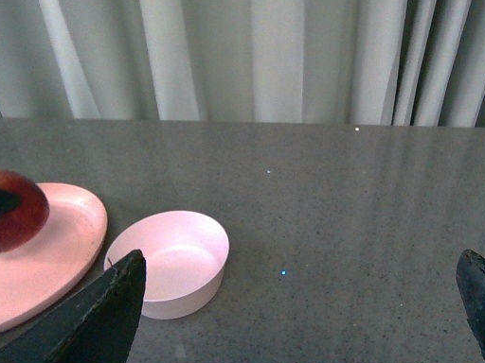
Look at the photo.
For the TCP to aim directly at the plate at (14,285), the required in-plane correction is 27.6 cm to the left and 22.5 cm down.
Counting only the direction the gripper points, the plate at (14,285) is ahead of the jaw tips by 20.5 cm.
Looking through the camera, the bowl at (185,245) is about 43.5 cm away.
With the gripper as reference, the bowl at (185,245) sits to the left.
The lateral correction needed for the apple is to the left.
